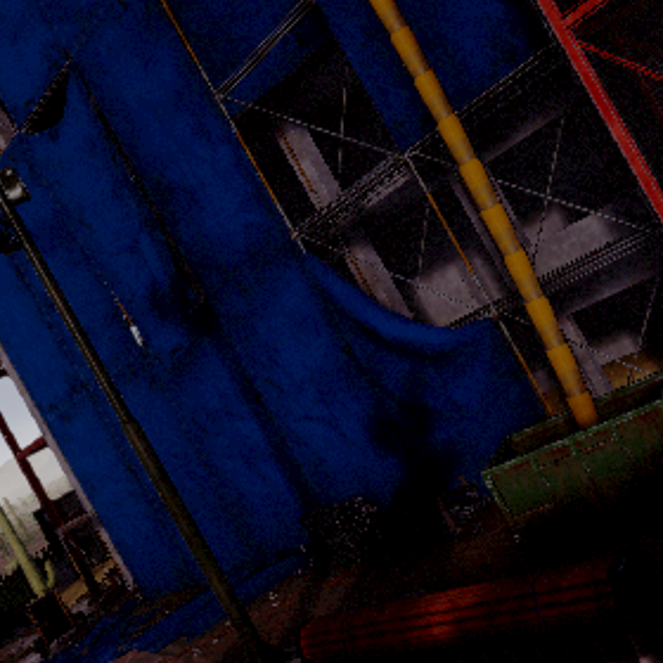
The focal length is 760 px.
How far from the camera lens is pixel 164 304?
879 inches

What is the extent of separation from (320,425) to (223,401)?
3.71 metres

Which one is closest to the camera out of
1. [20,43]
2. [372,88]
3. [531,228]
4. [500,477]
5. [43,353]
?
[500,477]

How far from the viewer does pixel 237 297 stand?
21.1m

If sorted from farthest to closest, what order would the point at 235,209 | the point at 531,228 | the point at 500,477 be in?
the point at 531,228
the point at 235,209
the point at 500,477

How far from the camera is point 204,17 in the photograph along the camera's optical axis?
19112 millimetres

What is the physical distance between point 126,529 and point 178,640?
26.5 feet

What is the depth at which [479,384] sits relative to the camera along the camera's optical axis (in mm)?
16975

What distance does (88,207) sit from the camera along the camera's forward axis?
922 inches

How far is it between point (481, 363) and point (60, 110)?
16.6m

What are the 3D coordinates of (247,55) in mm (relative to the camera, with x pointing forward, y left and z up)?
(18783, 2033, 6838)

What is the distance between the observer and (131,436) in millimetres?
15115

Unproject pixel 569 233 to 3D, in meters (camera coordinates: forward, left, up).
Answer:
(16.65, -5.37, 2.21)

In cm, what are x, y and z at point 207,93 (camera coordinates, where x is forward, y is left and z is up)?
(1929, 309, 603)

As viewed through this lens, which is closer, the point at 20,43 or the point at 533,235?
the point at 533,235

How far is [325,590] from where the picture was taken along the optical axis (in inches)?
729

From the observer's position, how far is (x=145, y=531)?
28.3m

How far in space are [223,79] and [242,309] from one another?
6.07m

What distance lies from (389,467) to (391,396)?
6.79 ft

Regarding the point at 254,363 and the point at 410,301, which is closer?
the point at 254,363

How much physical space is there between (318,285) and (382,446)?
14.7 feet

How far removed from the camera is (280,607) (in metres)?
19.3

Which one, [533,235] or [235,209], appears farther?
[533,235]
